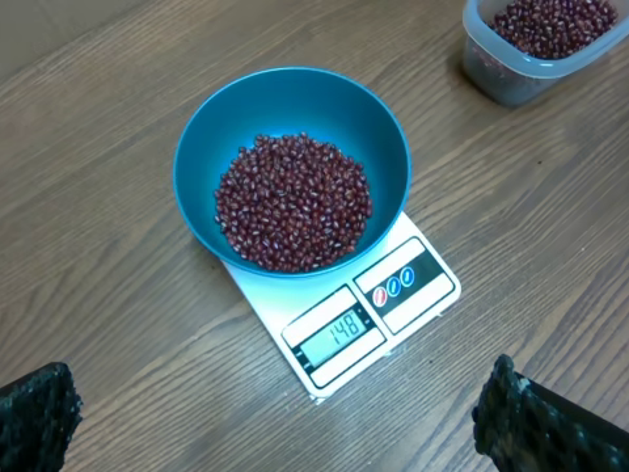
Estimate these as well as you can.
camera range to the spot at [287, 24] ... 48 cm
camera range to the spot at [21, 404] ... 7 cm
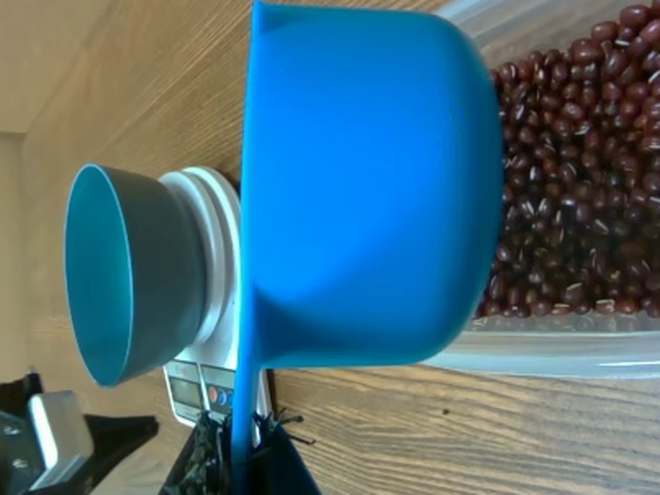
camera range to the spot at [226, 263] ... 38 cm
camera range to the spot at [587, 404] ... 23 cm
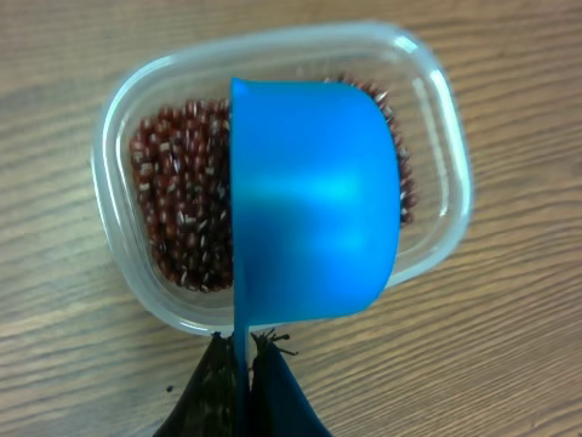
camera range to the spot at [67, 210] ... 20 cm
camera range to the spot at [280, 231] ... 10 cm
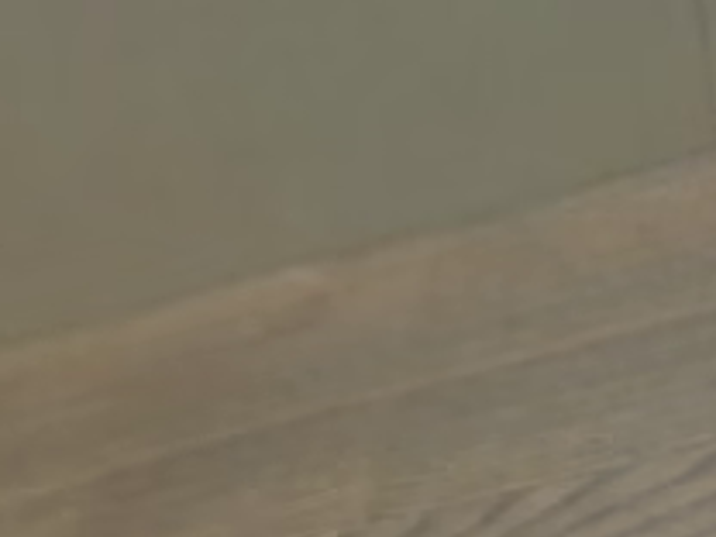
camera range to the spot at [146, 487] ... 47 cm
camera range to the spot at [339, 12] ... 58 cm
